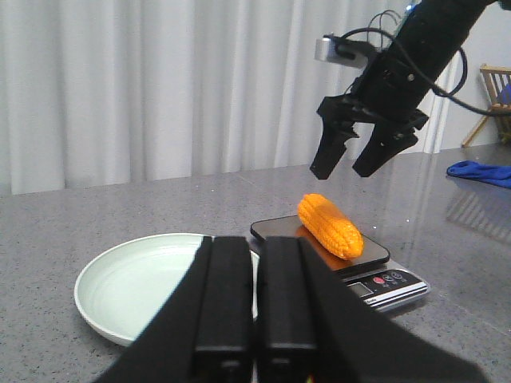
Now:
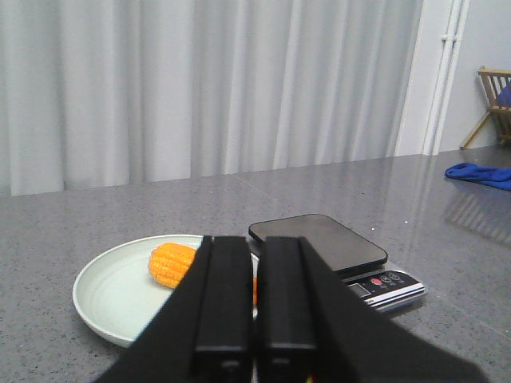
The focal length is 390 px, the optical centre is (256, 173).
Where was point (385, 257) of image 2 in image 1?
[387, 256]
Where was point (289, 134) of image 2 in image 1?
[290, 132]
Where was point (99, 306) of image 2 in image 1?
[100, 306]
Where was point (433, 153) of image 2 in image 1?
[435, 151]
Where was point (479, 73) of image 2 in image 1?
[481, 71]
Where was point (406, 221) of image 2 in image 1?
[407, 219]
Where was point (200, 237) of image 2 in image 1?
[200, 236]
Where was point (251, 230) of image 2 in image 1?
[252, 229]
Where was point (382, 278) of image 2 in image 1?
[384, 277]
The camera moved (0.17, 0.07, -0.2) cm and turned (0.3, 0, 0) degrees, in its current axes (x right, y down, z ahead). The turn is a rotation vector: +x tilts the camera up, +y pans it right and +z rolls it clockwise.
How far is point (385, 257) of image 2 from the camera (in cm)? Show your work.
In image 1: (387, 256)
Lens distortion: small
Without the rotation = (387, 256) rotated by (-0.3, 0, 0) degrees = (387, 258)
Parallax in x = 387 - 385 = 2 px, too small to triangulate
Depth by eye: about 47.0 cm
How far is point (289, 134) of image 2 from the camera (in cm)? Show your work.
In image 1: (290, 132)
Lens distortion: small
Without the rotation = (290, 132) rotated by (-0.3, 0, 0) degrees = (290, 134)
Parallax in x = 290 - 289 = 1 px, too small to triangulate
Depth by eye: about 93.2 cm
